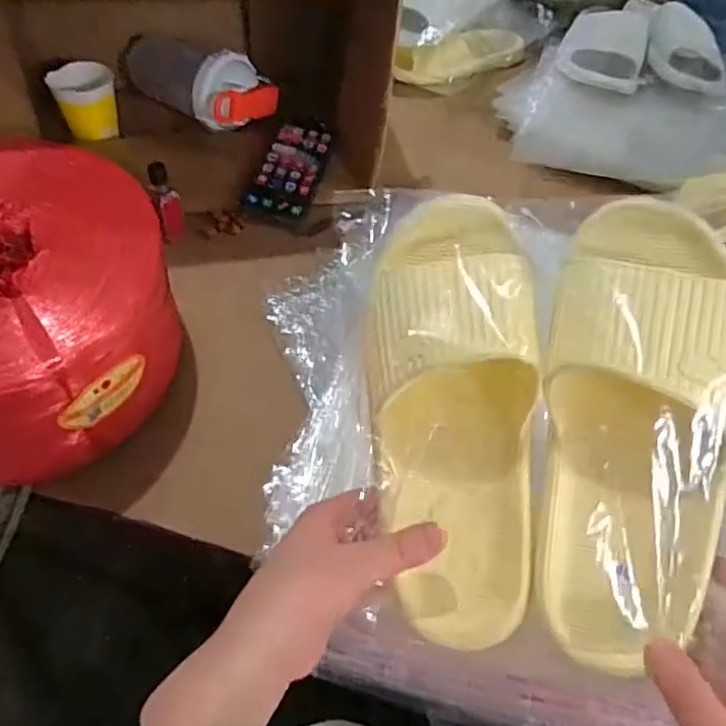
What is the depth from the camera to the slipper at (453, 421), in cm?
36.1
